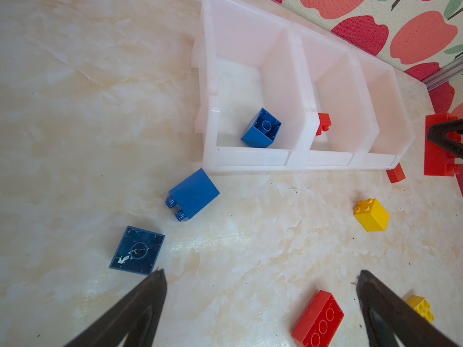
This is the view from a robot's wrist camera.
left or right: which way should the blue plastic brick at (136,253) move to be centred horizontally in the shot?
Right
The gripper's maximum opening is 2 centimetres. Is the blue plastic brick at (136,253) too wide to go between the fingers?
Yes
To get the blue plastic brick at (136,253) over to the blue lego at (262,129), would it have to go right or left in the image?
Right
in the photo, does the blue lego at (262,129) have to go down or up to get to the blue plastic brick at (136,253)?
Down
